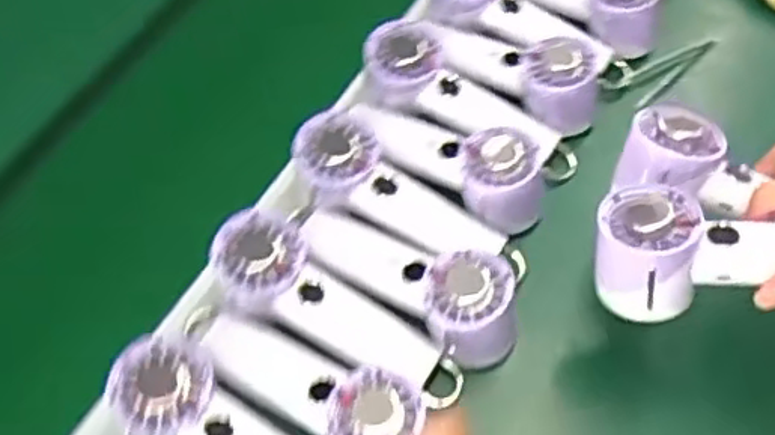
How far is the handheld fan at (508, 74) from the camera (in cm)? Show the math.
Endpoints: (447, 60), (598, 79)
Real span ≈ 13.1 cm
Apparent span = √((598 − 447)² + (79 − 60)²) = 152 px
Focal length ≈ 870 px
Depth = focal length × real span / apparent span = 870 × 13.1 / 152 = 75.0 cm
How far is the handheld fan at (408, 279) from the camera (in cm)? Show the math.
Endpoints: (300, 230), (511, 348)
Real span ≈ 17.3 cm
Apparent span = √((511 − 300)² + (348 − 230)²) = 242 px
Depth = focal length × real span / apparent span = 870 × 17.3 / 242 = 62.2 cm
